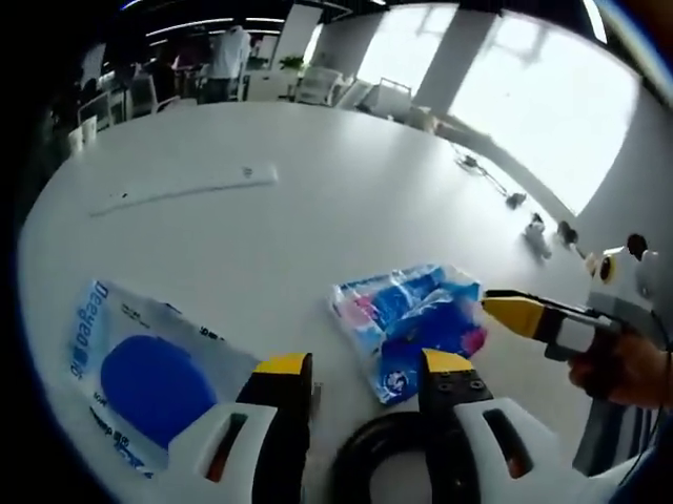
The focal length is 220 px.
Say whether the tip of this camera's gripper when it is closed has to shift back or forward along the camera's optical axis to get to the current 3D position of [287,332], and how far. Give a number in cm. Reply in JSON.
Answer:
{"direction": "forward", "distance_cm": 2.9}

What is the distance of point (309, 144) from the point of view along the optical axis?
39.8cm

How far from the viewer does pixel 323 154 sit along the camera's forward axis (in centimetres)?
37.7

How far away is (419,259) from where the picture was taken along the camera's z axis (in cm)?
25.7

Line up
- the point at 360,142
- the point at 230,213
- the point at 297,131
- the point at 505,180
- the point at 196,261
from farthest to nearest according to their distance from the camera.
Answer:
the point at 505,180, the point at 360,142, the point at 297,131, the point at 230,213, the point at 196,261

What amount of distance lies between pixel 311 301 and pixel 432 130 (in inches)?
78.26

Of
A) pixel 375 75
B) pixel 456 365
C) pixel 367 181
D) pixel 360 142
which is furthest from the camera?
pixel 375 75

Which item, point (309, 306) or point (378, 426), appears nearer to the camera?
point (378, 426)

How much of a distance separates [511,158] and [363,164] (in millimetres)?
1946

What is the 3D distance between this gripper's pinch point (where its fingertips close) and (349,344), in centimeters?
4.0

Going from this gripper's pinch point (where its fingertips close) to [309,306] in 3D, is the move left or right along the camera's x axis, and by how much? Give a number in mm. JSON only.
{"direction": "left", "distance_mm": 36}

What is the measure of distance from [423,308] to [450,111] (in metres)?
2.673

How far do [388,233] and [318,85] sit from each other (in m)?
2.971

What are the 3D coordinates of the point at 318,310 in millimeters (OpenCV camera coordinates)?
(-32, 41, 174)

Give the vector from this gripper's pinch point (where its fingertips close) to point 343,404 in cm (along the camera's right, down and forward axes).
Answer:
(-0.8, 4.9, 0.5)

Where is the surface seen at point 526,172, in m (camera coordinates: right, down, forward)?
(1.490, -0.771, 1.455)

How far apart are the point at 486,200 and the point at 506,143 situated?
1764mm

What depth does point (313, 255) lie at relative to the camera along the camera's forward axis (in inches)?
8.31

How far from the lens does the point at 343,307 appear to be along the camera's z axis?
0.537ft

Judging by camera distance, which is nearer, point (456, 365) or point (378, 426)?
point (456, 365)

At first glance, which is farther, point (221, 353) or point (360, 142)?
point (360, 142)

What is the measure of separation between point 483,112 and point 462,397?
255.4 centimetres

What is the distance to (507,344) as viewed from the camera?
8.21 inches

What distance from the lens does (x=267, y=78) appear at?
1846 mm

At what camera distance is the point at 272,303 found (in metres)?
0.165

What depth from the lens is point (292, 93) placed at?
220.2cm

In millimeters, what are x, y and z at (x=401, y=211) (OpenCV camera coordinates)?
(63, -70, 319)
